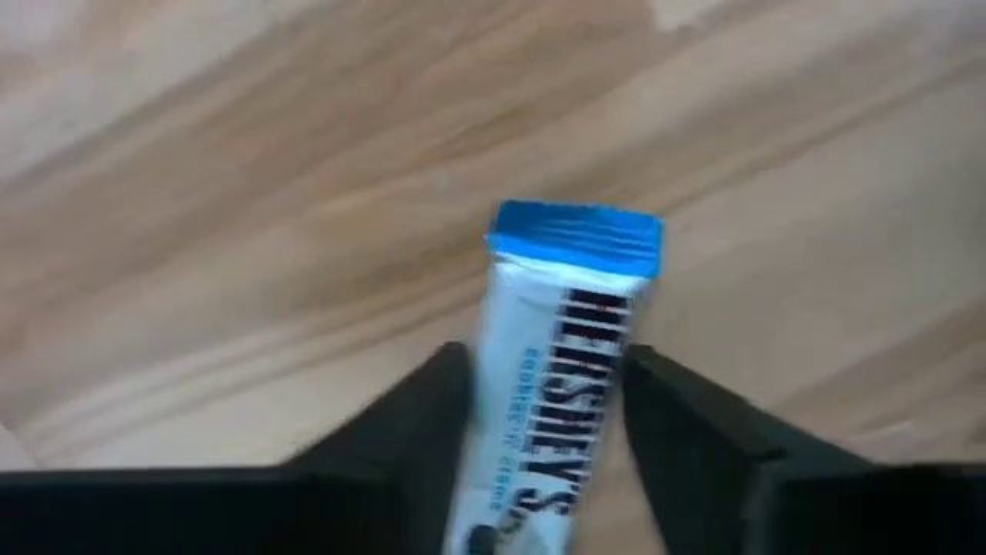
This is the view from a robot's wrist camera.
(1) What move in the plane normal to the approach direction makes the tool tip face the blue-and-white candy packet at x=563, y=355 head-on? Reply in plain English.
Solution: Needs 0.0 cm to the right and 1.1 cm up to point at the blue-and-white candy packet at x=563, y=355.
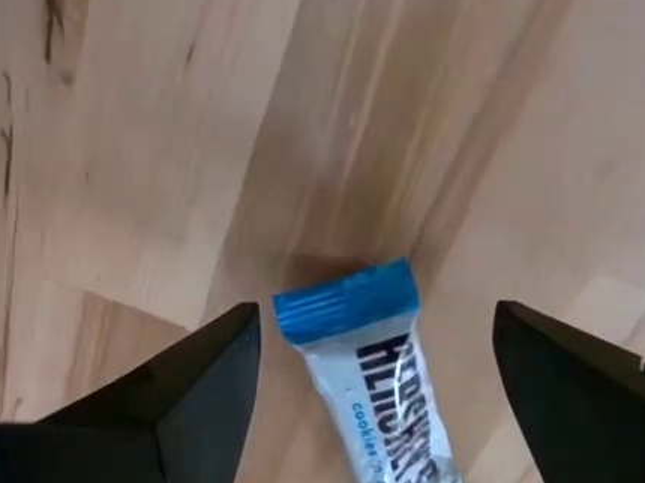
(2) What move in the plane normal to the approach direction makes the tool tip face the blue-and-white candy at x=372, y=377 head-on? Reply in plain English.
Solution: Needs 0.2 cm to the left and 1.6 cm down to point at the blue-and-white candy at x=372, y=377.
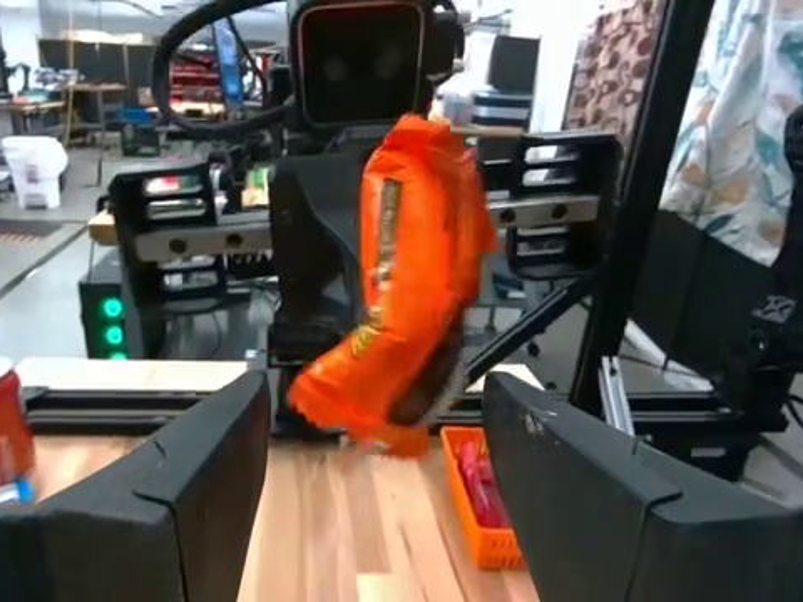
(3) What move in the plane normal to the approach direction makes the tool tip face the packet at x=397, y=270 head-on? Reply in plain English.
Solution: Needs 0.4 cm to the right and 2.1 cm up to point at the packet at x=397, y=270.
